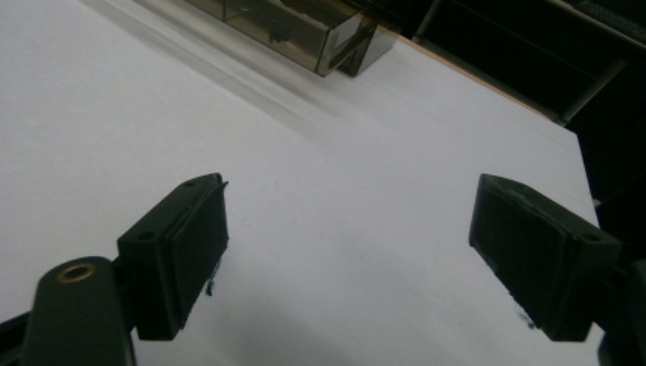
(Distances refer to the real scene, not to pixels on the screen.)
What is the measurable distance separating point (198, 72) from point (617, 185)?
170.6 cm

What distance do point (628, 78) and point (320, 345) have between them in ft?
6.007

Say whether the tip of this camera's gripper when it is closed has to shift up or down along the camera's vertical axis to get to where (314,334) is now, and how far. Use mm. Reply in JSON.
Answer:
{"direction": "down", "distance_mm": 53}

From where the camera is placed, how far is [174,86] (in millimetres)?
202

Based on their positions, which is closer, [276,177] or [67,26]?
[276,177]

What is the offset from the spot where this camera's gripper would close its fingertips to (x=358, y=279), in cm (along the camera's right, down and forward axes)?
(0.8, 3.8, 4.1)

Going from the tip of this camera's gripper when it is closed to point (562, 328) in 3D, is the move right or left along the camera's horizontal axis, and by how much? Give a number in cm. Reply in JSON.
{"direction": "right", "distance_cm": 4.2}

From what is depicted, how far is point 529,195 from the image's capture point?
8.3 centimetres

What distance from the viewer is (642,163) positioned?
130.8 cm

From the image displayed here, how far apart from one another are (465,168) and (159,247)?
0.773ft

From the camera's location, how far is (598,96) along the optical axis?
1.434m

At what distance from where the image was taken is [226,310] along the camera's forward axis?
12.4cm

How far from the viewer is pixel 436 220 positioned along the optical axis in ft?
0.656

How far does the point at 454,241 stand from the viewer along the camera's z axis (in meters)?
0.193

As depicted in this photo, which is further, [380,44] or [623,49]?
[623,49]

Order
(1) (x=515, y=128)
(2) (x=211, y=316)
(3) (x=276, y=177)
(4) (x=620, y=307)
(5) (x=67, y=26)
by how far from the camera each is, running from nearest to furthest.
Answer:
1. (4) (x=620, y=307)
2. (2) (x=211, y=316)
3. (3) (x=276, y=177)
4. (5) (x=67, y=26)
5. (1) (x=515, y=128)

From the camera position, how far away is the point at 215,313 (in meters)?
0.122

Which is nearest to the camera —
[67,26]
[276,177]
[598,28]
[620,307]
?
[620,307]

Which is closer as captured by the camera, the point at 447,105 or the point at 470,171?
the point at 470,171

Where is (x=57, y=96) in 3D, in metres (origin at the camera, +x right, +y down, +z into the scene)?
(-0.134, -0.043, 0.166)

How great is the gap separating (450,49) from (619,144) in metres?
0.870

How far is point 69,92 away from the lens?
0.559 ft

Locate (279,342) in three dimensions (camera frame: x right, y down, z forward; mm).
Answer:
(-16, 59, 123)

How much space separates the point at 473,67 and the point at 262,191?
67.22 inches

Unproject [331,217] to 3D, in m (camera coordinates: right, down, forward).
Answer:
(0.005, 0.018, 0.173)

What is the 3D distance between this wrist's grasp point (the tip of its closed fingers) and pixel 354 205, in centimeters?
7.3

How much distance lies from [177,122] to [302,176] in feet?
0.244
